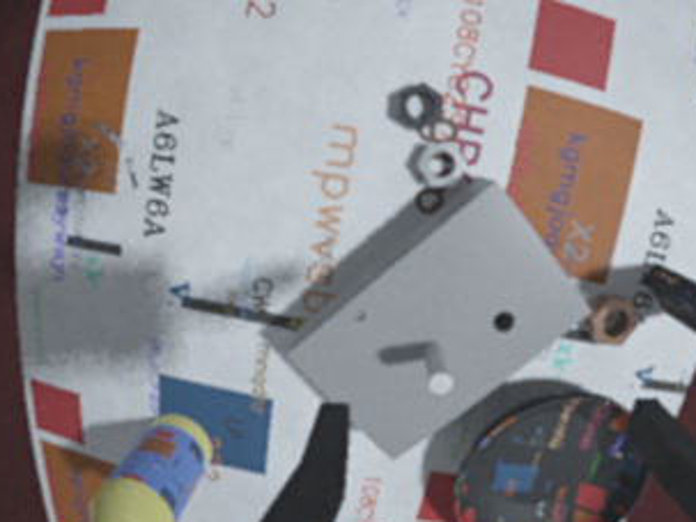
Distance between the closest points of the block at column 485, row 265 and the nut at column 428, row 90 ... 4.3 centimeters
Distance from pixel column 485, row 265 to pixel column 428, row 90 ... 10.8 centimeters
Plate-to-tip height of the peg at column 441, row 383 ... 4.4 centimeters
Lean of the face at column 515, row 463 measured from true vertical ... 90°
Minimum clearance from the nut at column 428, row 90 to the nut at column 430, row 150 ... 0.9 centimeters
